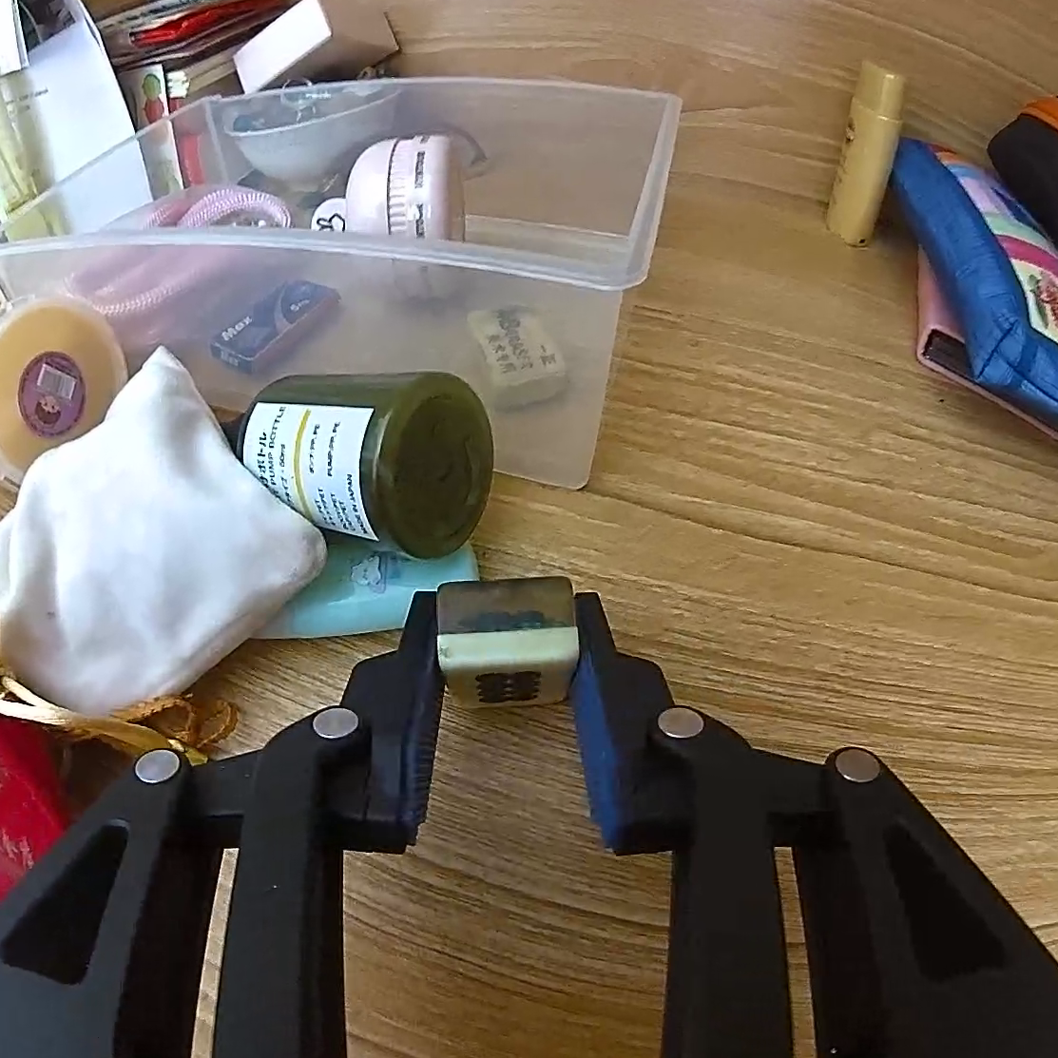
Q1. Width of the small cream-and-grey square block seen at (504,644) greater than 4 cm?
A1. No.

Q2. How far back from the lens is the white drawstring cloth pouch seen at (128,539)?
A2. 11.1 cm.

Q3. What distance is there between the small cream-and-grey square block seen at (504,644) and the dark green labelled bottle seen at (375,483)?
A3. 4.0 cm.

